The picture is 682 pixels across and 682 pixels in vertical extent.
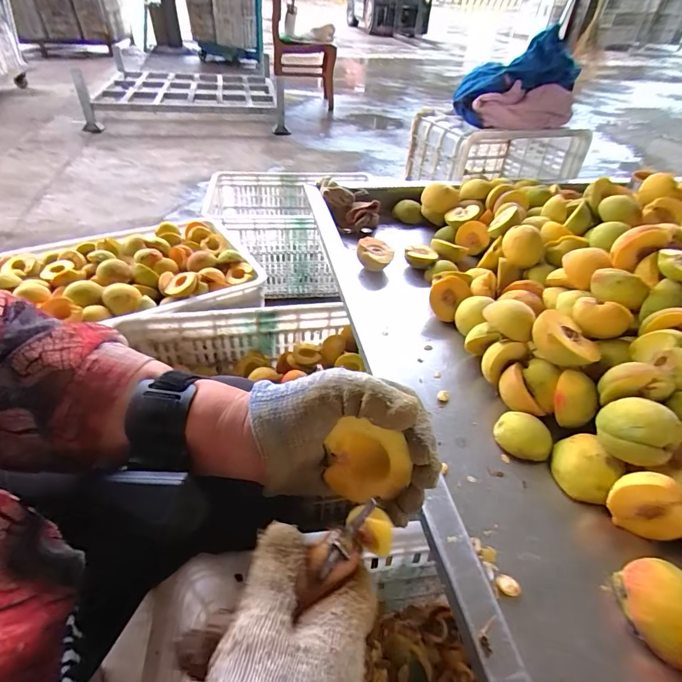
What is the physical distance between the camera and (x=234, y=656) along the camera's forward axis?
0.545ft

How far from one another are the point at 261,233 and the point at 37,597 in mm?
1030

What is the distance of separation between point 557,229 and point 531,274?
0.255 ft

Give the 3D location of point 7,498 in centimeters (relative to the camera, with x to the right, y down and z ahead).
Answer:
(-17.8, 8.4, 21.8)

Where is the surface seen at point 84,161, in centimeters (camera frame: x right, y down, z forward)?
(-132.2, -92.8, 210.2)

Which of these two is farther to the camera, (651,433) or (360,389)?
(651,433)

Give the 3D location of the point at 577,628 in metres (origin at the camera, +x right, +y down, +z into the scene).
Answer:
(0.174, 0.212, 0.300)

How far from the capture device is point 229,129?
255.8cm

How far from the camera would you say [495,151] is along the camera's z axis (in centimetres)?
124.4

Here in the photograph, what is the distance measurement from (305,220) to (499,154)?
0.645m

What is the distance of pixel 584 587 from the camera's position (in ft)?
1.062

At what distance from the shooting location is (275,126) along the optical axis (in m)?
2.624

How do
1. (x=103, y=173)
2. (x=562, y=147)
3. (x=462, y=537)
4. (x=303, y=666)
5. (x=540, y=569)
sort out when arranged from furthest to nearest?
(x=103, y=173) > (x=562, y=147) > (x=540, y=569) > (x=462, y=537) > (x=303, y=666)

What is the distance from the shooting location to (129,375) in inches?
10.02

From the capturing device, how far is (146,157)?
7.089 ft

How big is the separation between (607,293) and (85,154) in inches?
100.30

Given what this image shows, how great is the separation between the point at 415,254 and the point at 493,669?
54.4 centimetres

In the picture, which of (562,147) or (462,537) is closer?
(462,537)

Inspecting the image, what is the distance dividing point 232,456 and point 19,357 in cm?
13.9

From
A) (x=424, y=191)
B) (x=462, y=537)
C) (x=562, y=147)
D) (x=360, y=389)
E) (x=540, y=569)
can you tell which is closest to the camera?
(x=360, y=389)

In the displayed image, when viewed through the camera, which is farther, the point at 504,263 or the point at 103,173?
the point at 103,173

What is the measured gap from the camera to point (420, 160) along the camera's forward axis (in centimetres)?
110.2

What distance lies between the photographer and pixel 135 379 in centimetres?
25.4
